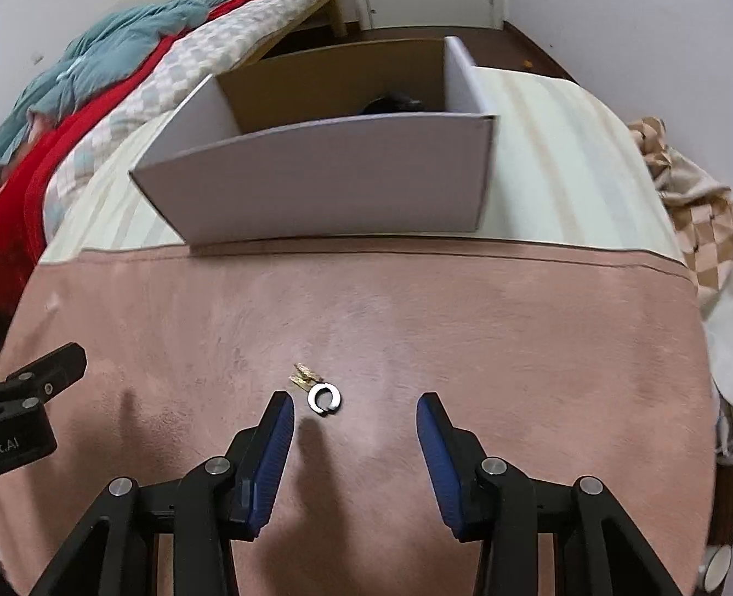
the point at 594,474 depth: 4.0 inches
the point at 488,163 depth value: 5.2 inches
estimated depth of the point at 583,332: 5.3 inches
the point at 188,149 range from camera: 7.2 inches
